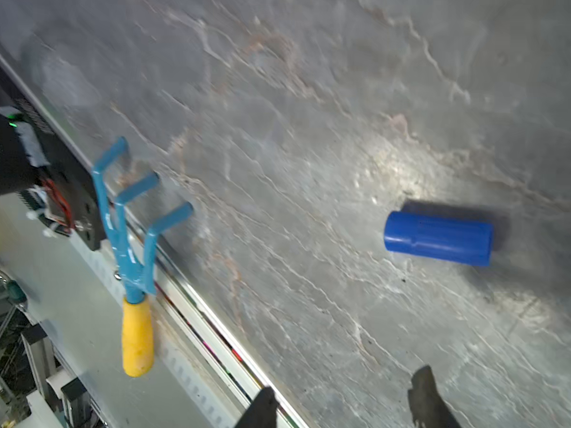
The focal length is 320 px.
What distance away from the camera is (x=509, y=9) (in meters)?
0.076

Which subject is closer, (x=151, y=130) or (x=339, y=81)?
(x=339, y=81)

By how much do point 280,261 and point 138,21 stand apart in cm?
13.6

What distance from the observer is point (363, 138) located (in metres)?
0.116

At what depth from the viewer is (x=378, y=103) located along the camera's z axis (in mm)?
108

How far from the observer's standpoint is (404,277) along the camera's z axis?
0.404 feet

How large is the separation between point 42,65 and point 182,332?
0.712ft

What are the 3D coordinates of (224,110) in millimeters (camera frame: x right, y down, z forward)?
(-27, -46, 162)

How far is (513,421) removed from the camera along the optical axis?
0.111 m

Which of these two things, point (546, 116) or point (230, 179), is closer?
point (546, 116)

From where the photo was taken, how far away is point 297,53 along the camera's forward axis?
0.124m

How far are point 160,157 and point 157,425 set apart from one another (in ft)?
1.187

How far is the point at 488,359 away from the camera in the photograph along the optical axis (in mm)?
110

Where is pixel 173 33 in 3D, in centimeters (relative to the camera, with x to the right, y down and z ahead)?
(-5.1, -8.0, 16.9)

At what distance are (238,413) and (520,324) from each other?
0.788 ft

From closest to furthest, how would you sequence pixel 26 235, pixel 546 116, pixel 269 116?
pixel 546 116, pixel 269 116, pixel 26 235

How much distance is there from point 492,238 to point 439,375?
0.224ft

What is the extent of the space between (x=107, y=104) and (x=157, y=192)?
0.199ft

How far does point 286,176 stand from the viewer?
14.8cm

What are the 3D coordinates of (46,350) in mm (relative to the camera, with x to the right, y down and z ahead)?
(-434, 241, 700)

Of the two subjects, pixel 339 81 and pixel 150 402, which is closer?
pixel 339 81

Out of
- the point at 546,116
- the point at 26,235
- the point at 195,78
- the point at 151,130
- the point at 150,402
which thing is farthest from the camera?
the point at 26,235

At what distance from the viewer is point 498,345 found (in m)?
0.105
